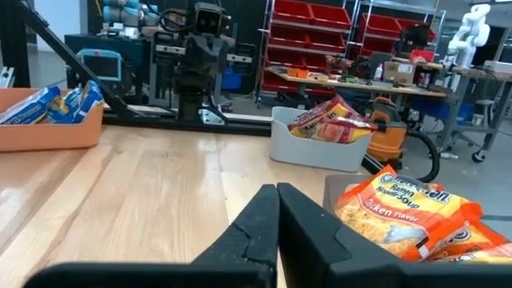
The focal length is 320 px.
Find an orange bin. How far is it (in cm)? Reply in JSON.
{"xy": [35, 137], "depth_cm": 52.5}
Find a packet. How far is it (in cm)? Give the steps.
Position in the image: (406, 215)
Edge pixels: (347, 191), (450, 235)
Size in pixels = √((450 - 347)² + (235 - 191)²) = 112 px
Actual size ≈ 11.4 cm
Distance from the camera = focal length · actual size / size in pixels = 320 · 11.4 / 112 = 32.6 cm
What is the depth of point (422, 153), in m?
3.479
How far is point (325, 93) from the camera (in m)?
3.237
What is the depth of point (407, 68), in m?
3.467
